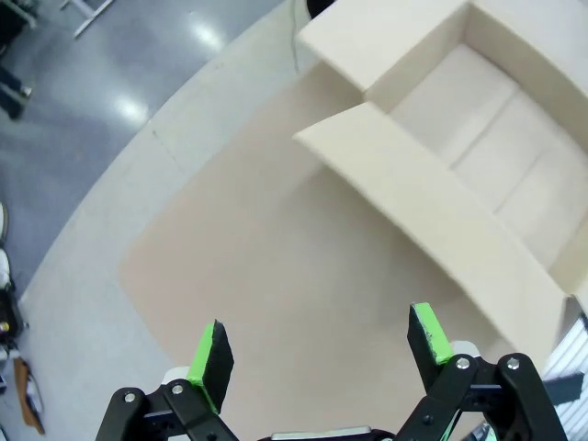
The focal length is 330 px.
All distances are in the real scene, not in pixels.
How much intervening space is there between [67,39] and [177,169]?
5.612 feet

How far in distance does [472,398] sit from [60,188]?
2096mm

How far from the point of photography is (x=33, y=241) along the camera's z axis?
158.4 centimetres

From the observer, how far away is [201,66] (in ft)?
4.869

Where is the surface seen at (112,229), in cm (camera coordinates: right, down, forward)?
(-93.1, -3.3, 147.7)

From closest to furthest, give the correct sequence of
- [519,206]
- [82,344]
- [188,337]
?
[519,206], [188,337], [82,344]

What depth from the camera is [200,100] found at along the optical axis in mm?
1481

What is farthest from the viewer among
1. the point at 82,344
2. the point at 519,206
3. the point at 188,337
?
the point at 82,344

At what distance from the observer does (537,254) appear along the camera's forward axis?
404mm

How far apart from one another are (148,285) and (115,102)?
153.9cm

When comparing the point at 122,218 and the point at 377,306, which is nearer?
the point at 377,306

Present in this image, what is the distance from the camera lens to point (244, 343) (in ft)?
1.557

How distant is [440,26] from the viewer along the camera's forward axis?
35.1cm

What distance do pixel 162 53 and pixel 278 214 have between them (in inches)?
63.44

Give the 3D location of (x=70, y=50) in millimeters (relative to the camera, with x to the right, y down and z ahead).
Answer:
(-1662, -1341, 1724)

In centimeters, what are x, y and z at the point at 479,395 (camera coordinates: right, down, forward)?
(5.9, 5.2, 8.9)

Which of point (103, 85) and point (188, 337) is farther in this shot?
point (103, 85)

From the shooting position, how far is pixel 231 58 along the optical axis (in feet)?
4.889

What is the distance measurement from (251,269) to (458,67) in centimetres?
47.0

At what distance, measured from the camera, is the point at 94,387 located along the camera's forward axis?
1.414 m

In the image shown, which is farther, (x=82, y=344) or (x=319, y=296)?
(x=82, y=344)

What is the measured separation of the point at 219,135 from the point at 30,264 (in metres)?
1.450

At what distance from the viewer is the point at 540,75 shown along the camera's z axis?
0.353 meters
